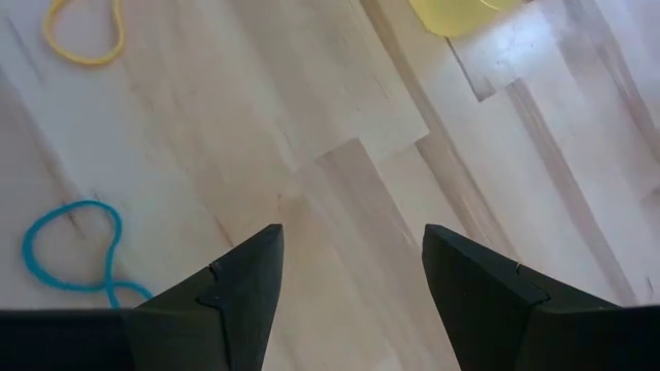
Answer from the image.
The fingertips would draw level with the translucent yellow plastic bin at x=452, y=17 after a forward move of 12cm.
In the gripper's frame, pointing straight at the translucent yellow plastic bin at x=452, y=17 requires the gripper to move up.
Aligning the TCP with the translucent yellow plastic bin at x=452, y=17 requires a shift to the right.
